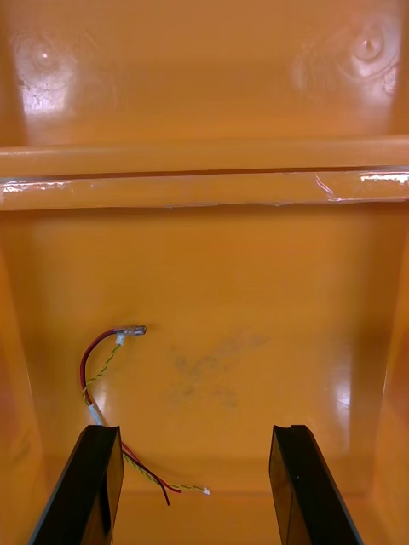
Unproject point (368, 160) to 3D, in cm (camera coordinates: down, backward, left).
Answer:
(-5.6, -16.7, -8.6)

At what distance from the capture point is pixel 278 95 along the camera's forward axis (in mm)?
218

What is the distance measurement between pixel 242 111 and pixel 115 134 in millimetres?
87

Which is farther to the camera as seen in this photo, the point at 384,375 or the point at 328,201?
the point at 384,375

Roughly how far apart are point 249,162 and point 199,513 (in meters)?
0.30

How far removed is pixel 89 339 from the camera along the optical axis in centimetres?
27.1

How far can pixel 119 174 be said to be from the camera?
174 mm

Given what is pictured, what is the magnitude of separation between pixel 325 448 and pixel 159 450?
0.484 ft

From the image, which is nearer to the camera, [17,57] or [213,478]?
[17,57]

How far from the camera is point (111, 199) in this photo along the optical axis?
17.7cm

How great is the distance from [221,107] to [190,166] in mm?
77

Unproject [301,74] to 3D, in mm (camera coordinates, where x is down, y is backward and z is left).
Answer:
(-127, -214, -67)

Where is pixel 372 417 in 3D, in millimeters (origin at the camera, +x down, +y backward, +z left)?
(124, -284, -150)

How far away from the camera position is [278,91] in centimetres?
21.8

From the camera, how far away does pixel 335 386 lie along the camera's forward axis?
276 mm

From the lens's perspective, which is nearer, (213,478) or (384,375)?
(384,375)

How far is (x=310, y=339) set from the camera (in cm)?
26.5

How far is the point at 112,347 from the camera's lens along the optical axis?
0.27 metres

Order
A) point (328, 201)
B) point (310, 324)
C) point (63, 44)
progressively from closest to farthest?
point (328, 201), point (63, 44), point (310, 324)

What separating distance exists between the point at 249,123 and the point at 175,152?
81 millimetres

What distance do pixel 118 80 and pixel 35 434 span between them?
0.973ft

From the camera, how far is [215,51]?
21.2 centimetres

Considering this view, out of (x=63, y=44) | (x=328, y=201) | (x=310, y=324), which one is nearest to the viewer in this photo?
(x=328, y=201)
